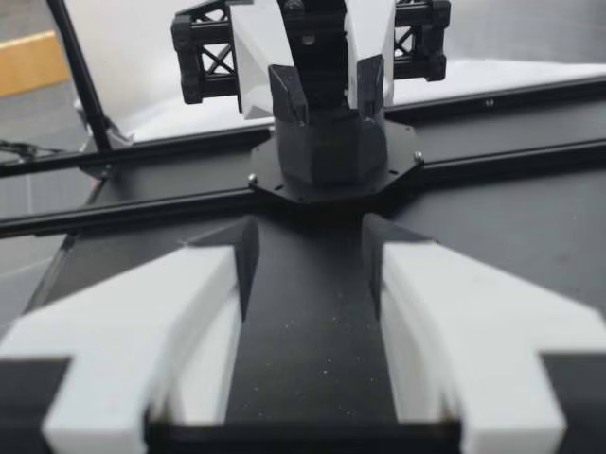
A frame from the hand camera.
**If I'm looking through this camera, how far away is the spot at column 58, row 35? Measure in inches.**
About 30.2 in from the camera.

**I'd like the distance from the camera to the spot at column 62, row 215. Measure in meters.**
0.727 m from the camera.

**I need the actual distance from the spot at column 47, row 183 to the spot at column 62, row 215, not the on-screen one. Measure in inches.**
Estimated: 7.9 in.

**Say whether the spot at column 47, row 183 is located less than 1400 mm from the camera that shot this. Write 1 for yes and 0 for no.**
1

